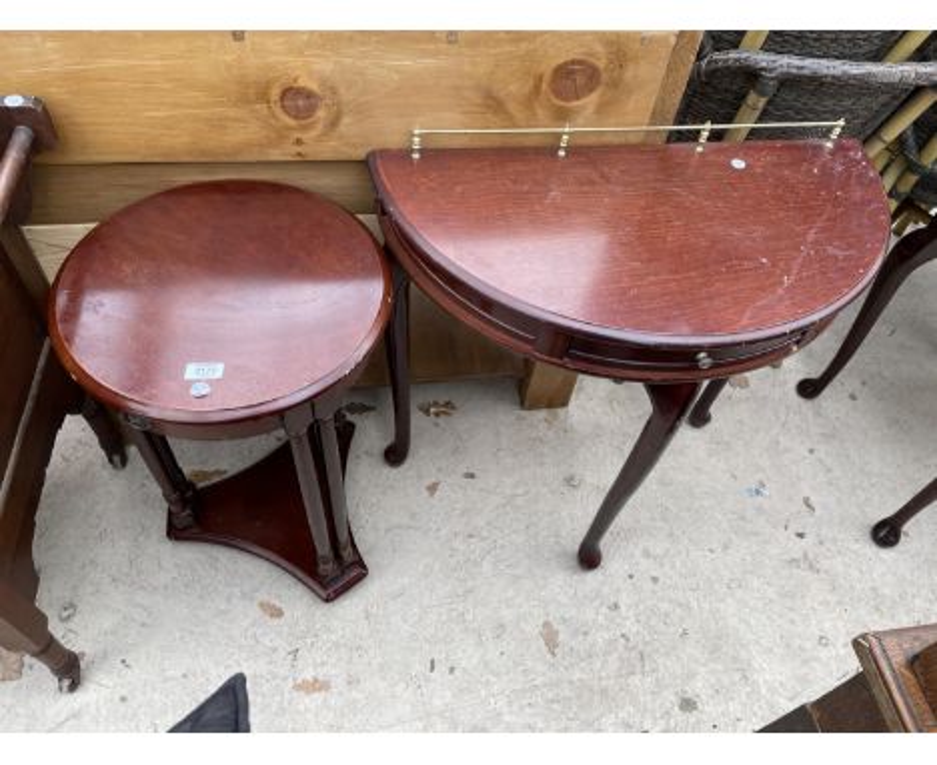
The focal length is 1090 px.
* **d(the table leg at (399, 367), the surface at (93, 583)):** 0.75 meters.
* **the table leg at (399, 367) depth from viewpoint:** 2.13 meters.
* **the surface at (589, 569) → the surface at (351, 613) length:** 0.50 meters.
* **the surface at (93, 583) range from camera:** 2.17 meters.
* **estimated depth of the surface at (589, 569):** 2.27 meters.
* **nearer of the surface at (351, 613) and the surface at (279, 251):** The surface at (279, 251).
